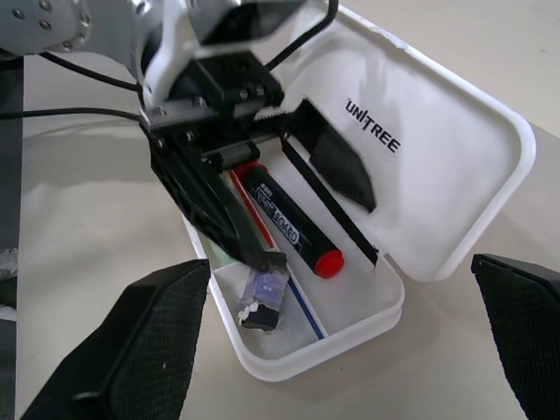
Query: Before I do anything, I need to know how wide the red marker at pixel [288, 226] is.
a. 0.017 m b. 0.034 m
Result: a
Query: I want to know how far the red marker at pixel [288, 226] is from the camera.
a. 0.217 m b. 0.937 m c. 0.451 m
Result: a
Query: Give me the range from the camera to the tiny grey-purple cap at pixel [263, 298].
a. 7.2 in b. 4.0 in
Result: a
